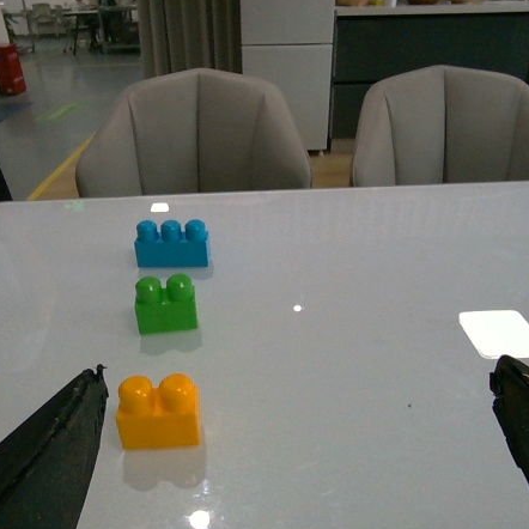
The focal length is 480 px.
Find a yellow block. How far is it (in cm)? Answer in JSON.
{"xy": [158, 412], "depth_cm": 36.7}
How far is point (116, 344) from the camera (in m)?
0.507
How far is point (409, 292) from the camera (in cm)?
57.2
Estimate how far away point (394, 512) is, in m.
0.335
